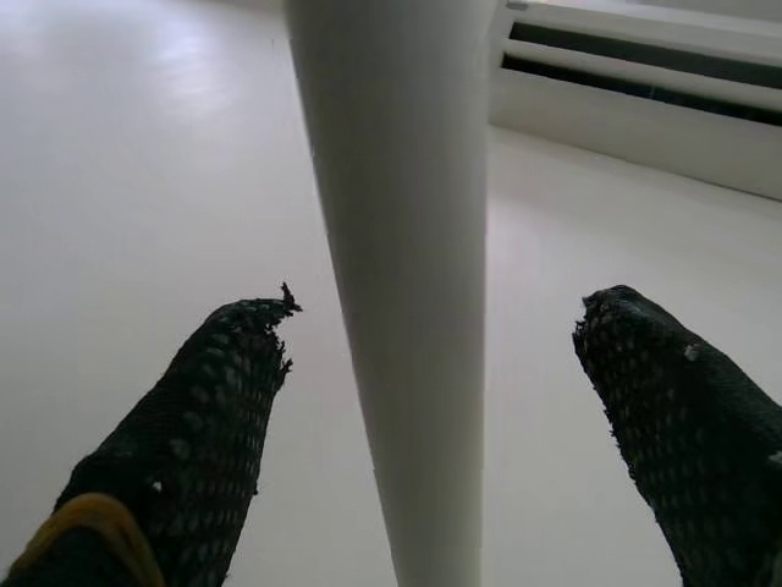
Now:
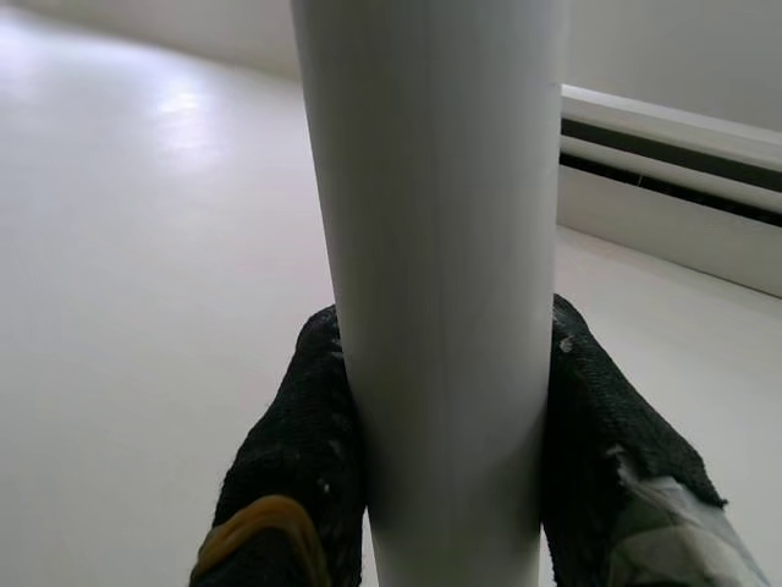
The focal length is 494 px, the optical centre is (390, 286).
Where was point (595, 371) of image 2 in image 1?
on the gripper
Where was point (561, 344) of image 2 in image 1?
on the gripper
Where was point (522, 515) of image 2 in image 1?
on the gripper
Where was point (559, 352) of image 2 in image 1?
on the gripper
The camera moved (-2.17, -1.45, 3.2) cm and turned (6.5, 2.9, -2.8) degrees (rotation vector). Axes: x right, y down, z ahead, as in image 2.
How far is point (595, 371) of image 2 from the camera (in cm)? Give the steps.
In image 1: it moves with the camera, so can't triangulate
Depth ≈ 6.5 cm
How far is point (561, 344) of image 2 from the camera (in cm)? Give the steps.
In image 1: it moves with the camera, so can't triangulate
Depth ≈ 7.1 cm
